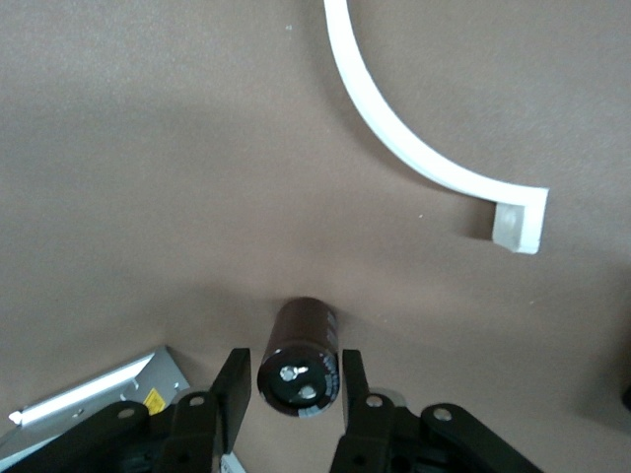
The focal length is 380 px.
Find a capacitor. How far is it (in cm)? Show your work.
Location: (301, 358)
Edge pixels: (263, 357), (337, 357)
Span in the image = 337 - 263 = 74 px
Real span: about 2.7 cm
Distance = focal length * real span / span in the image = 380 * 2.7 / 74 = 13.9 cm
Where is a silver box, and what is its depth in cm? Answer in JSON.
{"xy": [94, 395], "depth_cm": 17.6}
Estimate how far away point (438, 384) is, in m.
0.19
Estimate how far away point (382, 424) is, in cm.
10.4
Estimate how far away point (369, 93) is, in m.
0.14
